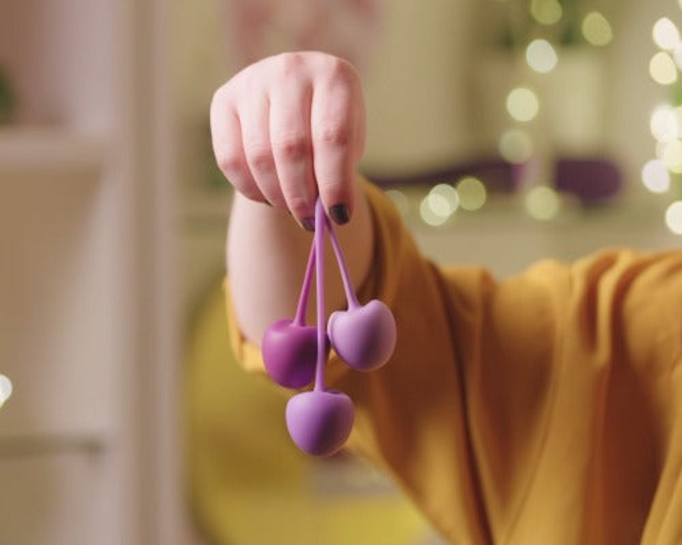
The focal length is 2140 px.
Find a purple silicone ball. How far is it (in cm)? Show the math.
Pixel: (363, 335)
Edge pixels: (328, 329), (394, 341)
Size in pixels = √((394 − 328)² + (341 − 329)²) = 67 px
Physical size ≈ 3.3 cm
Distance = focal length × physical size ÷ size in pixels = 2140 × 3.3 ÷ 67 = 105.4 cm
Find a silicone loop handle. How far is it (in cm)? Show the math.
Pixel: (321, 294)
Edge pixels: (318, 198), (321, 390)
Size in pixels = √((321 − 318)² + (390 − 198)²) = 192 px
Physical size ≈ 9.7 cm
Distance = focal length × physical size ÷ size in pixels = 2140 × 9.7 ÷ 192 = 108.1 cm
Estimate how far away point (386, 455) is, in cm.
135.0
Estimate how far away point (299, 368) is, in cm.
106.1
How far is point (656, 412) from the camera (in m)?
1.372
